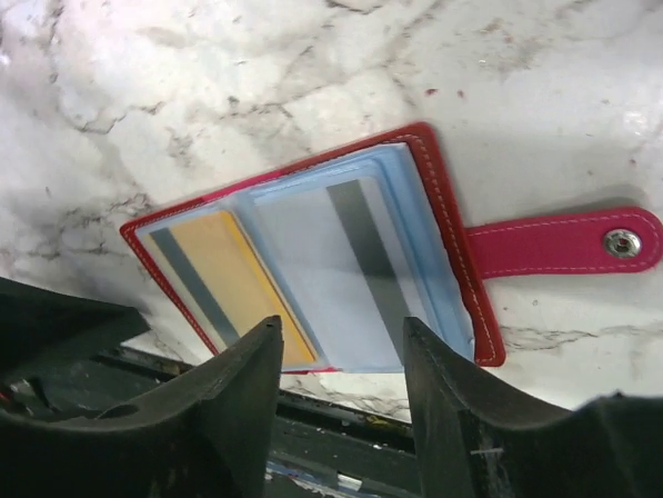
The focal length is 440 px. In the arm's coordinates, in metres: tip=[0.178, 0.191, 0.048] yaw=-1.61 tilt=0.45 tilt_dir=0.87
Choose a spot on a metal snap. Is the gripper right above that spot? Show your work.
Metal snap: at (623, 243)
Spot straight below the gripper: (370, 280)
Gap right in the picture ≈ 0.082 m
Gap up in the picture ≈ 0.030 m
Picture right, in the arm's axes = (cos(yaw), sin(yaw)) = (cos(-1.61), sin(-1.61)) = (-0.039, -0.999)
Picture up, in the arm's axes = (-sin(yaw), cos(yaw)) = (0.999, -0.039)
Move = gap right · picture right + gap up · picture up = 0.082 · (-0.039, -0.999) + 0.030 · (0.999, -0.039) = (0.027, -0.083) m
Target = tip + move = (0.178, 0.191) + (0.027, -0.083) = (0.205, 0.108) m
Distance to move = √(0.027² + (-0.083)²) = 0.087 m
Lined up (within 0.02 m)? 0.087 ≥ 0.02, so no
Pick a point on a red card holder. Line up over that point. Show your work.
Red card holder: at (502, 249)
Spot straight below the gripper: (370, 280)
Gap right in the picture ≈ 0.046 m
Gap up in the picture ≈ 0.020 m
Picture right, in the arm's axes = (cos(yaw), sin(yaw)) = (cos(-1.61), sin(-1.61)) = (-0.039, -0.999)
Picture up, in the arm's axes = (-sin(yaw), cos(yaw)) = (0.999, -0.039)
Move = gap right · picture right + gap up · picture up = 0.046 · (-0.039, -0.999) + 0.020 · (0.999, -0.039) = (0.018, -0.047) m
Target = tip + move = (0.178, 0.191) + (0.018, -0.047) = (0.196, 0.144) m
Distance to move = √(0.018² + (-0.047)²) = 0.050 m
Already lined up (within 0.02 m)? 0.050 ≥ 0.02, so no
